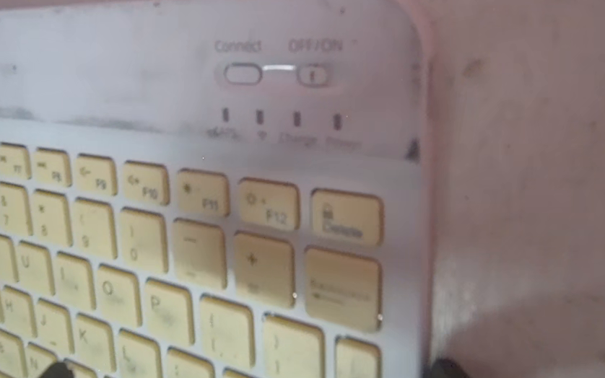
What distance is pixel [267, 12] from the camera at? In cm, please. Number only.
Answer: 9.6
What distance is pixel [190, 128] from the camera at? In cm, please. Number only.
Answer: 11.3
What distance is pixel [392, 366] from the camera at? In cm, please. Number only.
Answer: 11.2
What distance is pixel [472, 368] from the camera at? In cm, please. Number only.
Answer: 10.6
What distance is pixel [563, 177] from the camera at? In cm, please. Number only.
Answer: 8.7
